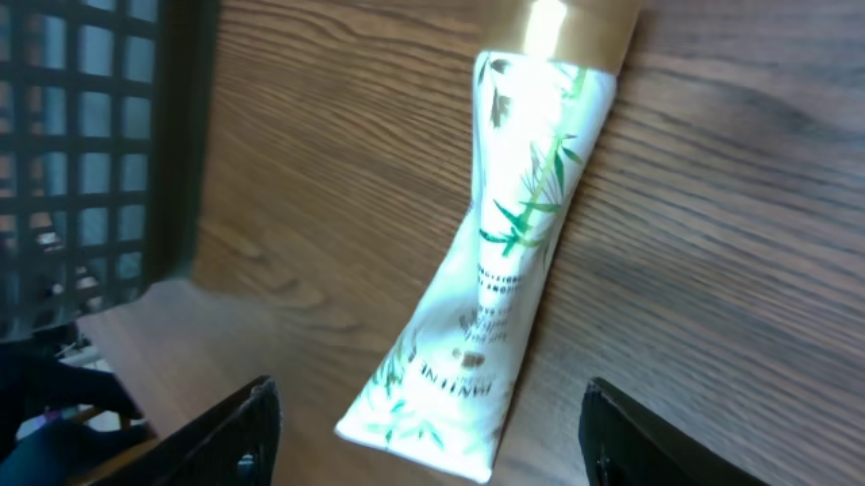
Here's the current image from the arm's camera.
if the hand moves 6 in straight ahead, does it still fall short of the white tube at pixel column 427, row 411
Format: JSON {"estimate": false}
